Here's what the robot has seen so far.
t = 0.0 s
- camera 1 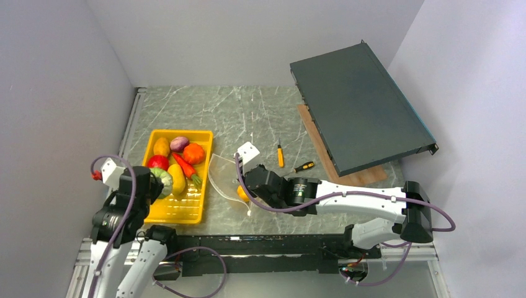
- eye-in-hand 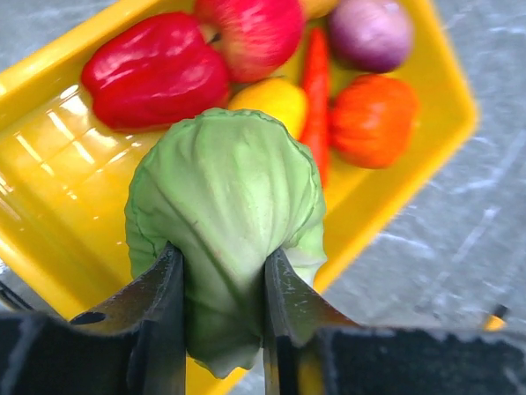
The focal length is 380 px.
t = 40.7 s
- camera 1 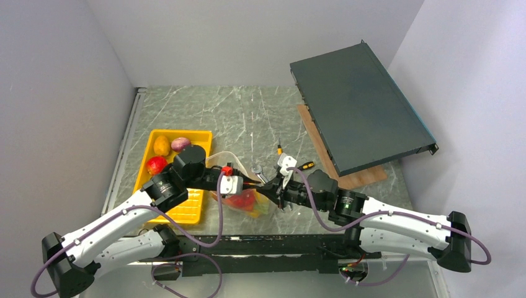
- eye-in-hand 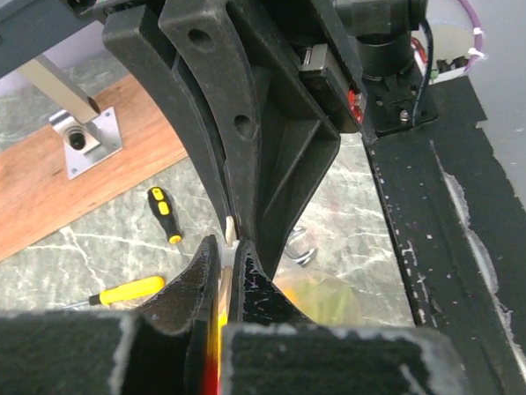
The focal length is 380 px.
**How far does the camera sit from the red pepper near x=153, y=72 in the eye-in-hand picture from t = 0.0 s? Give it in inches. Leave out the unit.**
9.1

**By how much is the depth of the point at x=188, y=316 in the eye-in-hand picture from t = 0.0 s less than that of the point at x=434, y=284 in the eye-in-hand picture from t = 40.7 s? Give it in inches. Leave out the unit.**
11.0

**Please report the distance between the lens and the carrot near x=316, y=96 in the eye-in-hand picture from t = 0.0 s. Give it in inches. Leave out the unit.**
12.5

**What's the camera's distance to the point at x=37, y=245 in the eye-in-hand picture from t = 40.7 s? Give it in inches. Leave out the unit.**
21.4

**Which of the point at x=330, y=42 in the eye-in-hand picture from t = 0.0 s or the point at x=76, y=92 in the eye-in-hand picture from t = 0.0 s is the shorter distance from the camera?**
point at x=76, y=92 in the eye-in-hand picture from t = 0.0 s

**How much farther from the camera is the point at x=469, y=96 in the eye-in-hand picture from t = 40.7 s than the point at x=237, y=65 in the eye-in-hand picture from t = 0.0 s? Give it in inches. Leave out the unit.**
6.6

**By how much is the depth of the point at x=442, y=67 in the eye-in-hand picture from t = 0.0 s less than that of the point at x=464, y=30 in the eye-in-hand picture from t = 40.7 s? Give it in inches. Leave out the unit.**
5.0

